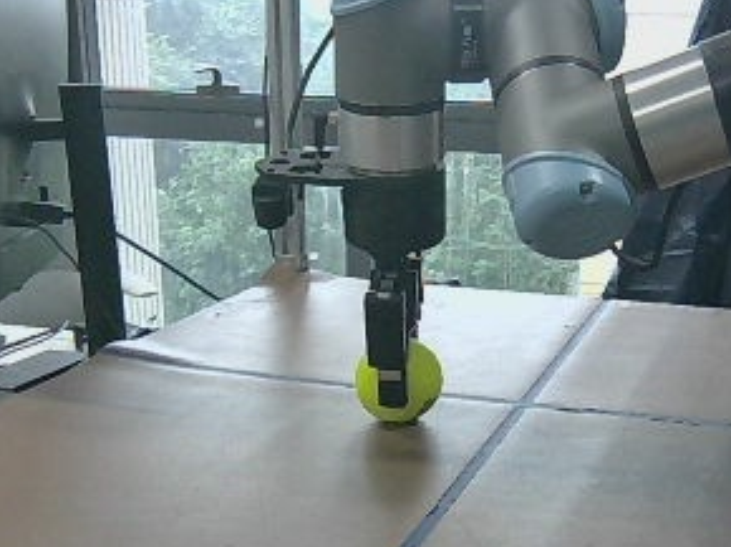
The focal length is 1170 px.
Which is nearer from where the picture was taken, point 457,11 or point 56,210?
point 457,11

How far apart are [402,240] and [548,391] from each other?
0.26 meters

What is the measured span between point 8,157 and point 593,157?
708 millimetres

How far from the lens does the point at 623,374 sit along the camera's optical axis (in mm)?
1033

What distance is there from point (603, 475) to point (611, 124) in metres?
0.26

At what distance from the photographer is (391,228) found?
792mm

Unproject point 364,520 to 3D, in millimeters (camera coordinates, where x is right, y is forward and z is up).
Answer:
(-1, 732, -156)

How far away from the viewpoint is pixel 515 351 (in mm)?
1113

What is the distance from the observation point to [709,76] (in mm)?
651

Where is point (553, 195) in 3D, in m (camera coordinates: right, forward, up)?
(0.106, 0.663, 0.044)

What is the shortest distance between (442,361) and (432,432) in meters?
0.20

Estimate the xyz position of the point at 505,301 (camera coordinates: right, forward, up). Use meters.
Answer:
(0.159, 1.327, -0.031)

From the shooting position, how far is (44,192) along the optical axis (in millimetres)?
1296

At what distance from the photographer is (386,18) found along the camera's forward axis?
735mm

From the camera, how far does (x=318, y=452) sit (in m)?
0.85

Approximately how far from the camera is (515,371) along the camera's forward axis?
104.7cm

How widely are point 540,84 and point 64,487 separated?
1.343 ft

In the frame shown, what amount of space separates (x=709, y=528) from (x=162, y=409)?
45.4 cm

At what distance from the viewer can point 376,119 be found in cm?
76.2
